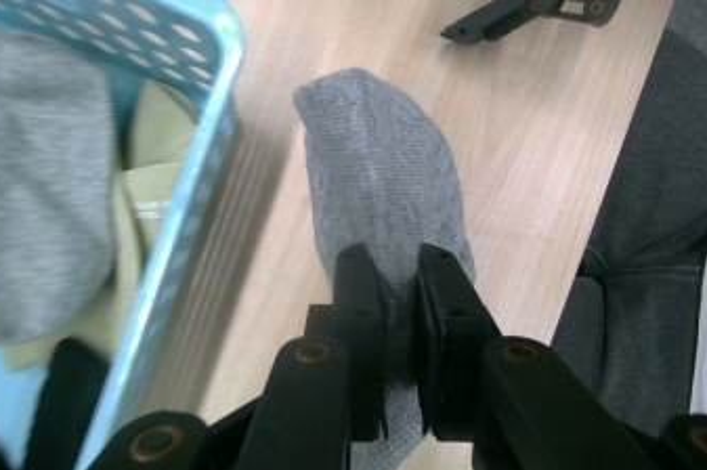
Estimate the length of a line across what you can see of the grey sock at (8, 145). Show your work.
Actual span ≈ 11.9 cm
Edge pixels: (8, 32), (8, 340)
Apparent span = 340 - 32 = 308 px
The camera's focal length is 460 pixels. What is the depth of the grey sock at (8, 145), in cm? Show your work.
Distance = focal length × actual span / apparent span = 460 × 11.9 / 308 = 17.8 cm
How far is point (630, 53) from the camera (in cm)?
25.3
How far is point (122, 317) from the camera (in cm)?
19.2
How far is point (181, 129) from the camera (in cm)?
20.1
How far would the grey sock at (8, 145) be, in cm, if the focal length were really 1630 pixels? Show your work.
Distance = focal length × actual span / apparent span = 1630 × 11.9 / 308 = 63.0 cm
